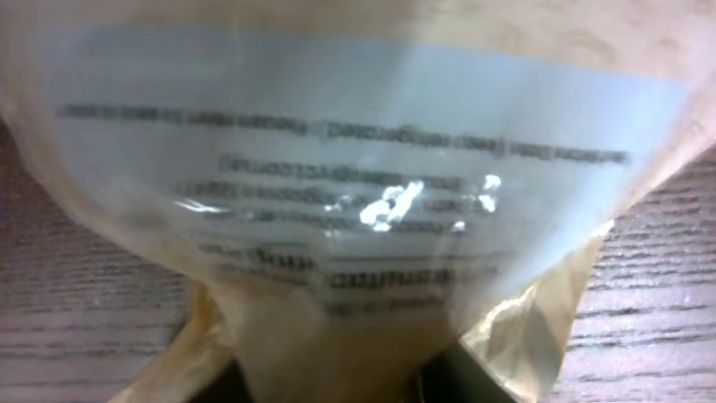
**Question:** Say the depth of pixel 30,214. Answer in a sentence.
**Answer:** Pixel 30,214 lies at roughly 0.104 m from the camera.

**Question:** Find the distance between pixel 81,320 and pixel 30,214. Answer in a sentence.
**Answer:** The segment joining pixel 81,320 and pixel 30,214 has a length of 0.036 m.

**Question:** Measure the straight-line distance from pixel 639,224 to pixel 627,312. Answer in a sentence.
**Answer:** Between pixel 639,224 and pixel 627,312, the distance is 0.024 m.

**Question:** How far is pixel 130,324 from pixel 45,246? Answer in a sentence.
**Answer:** Measured point to point, pixel 130,324 and pixel 45,246 are 0.034 m apart.

**Question:** From the camera's point of view, which is nearer: pixel 639,224 or pixel 130,324? Answer in a sentence.
**Answer:** The nearer to the camera, of pixel 639,224 and pixel 130,324, is pixel 639,224.

